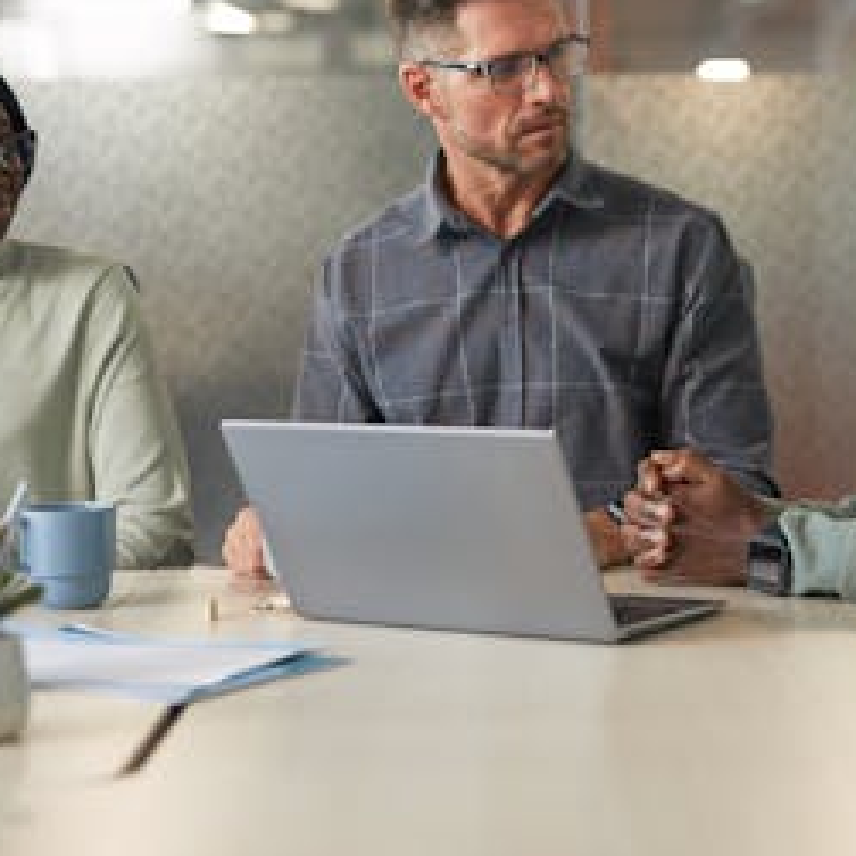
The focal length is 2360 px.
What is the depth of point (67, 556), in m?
2.148
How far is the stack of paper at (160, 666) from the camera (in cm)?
182.7
